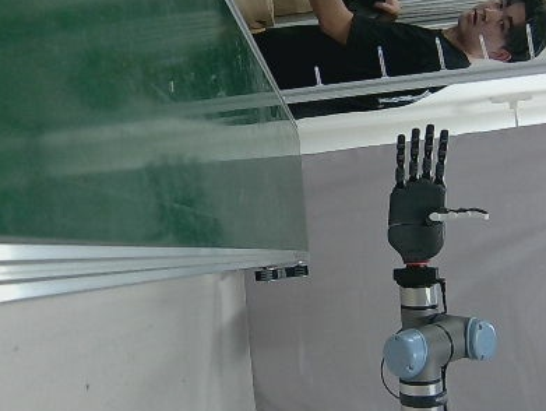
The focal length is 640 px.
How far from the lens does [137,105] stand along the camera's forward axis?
0.336 meters

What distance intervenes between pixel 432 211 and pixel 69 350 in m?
0.787

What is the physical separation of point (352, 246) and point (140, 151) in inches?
53.32

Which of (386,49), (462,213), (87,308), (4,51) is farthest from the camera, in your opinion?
(386,49)

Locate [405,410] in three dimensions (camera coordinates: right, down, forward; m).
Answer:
(0.238, 0.366, 1.157)

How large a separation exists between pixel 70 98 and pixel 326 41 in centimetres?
167.4

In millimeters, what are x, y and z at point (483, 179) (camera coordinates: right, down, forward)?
(529, -65, 1607)

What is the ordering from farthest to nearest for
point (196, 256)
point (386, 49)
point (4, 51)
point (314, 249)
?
point (386, 49), point (314, 249), point (196, 256), point (4, 51)

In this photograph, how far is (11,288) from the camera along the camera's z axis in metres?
0.206

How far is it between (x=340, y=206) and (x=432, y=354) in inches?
23.29

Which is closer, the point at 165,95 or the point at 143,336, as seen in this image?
the point at 165,95

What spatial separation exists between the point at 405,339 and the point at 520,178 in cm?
66.9

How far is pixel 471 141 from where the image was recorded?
161.9 centimetres

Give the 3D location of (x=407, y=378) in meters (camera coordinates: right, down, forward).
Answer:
(0.237, 0.304, 1.139)

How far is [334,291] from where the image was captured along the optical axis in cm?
165.8

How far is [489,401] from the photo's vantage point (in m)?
1.579

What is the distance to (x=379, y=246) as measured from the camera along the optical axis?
164.8 centimetres

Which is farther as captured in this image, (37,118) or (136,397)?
(136,397)

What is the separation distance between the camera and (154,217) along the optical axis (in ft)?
1.143

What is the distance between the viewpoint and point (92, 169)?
10.66 inches

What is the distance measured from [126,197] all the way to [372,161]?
1.391m

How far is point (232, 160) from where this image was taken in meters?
0.609

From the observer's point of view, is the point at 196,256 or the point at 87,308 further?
the point at 87,308
